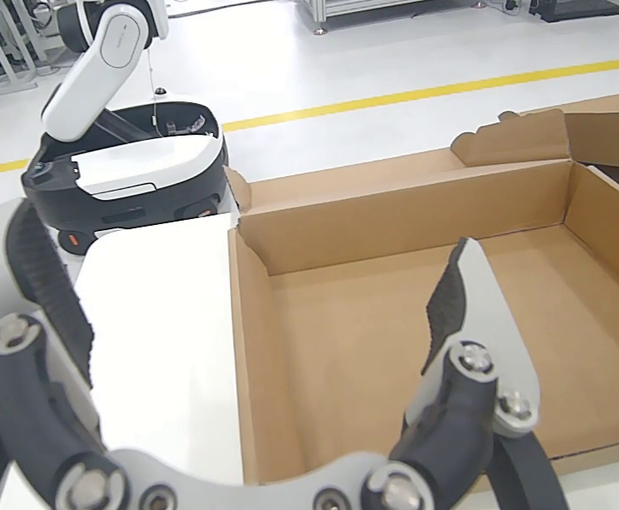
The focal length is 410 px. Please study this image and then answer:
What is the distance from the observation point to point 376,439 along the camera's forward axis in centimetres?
29.2

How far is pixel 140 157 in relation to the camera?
127.3 centimetres

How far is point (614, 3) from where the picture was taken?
264.5cm

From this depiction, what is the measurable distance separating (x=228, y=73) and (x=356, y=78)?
82.3cm

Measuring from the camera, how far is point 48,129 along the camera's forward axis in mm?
1208

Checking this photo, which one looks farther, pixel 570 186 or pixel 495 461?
pixel 570 186

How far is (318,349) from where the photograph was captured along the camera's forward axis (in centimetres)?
34.3

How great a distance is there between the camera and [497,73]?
219.3 cm

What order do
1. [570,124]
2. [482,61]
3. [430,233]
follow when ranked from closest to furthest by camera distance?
[430,233] < [570,124] < [482,61]

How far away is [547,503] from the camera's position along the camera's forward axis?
78 mm

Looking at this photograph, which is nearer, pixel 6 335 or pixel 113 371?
pixel 6 335

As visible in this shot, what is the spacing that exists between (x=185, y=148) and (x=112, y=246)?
95.5 cm

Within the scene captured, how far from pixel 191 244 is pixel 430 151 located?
0.392m

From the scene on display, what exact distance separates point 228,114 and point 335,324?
6.579 ft

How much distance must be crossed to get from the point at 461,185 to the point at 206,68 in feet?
8.632

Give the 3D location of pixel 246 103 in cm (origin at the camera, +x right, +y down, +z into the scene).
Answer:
(-34.2, -84.4, 221.3)

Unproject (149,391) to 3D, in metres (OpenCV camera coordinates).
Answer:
(-0.133, 0.115, 0.335)

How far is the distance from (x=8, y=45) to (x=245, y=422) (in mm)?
3964

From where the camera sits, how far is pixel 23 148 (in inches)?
82.02

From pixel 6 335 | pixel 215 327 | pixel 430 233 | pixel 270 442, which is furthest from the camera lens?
pixel 430 233

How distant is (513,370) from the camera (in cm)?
9.4

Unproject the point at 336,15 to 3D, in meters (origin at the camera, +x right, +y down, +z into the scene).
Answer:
(0.208, -1.701, 2.829)

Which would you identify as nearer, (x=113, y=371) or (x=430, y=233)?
(x=113, y=371)
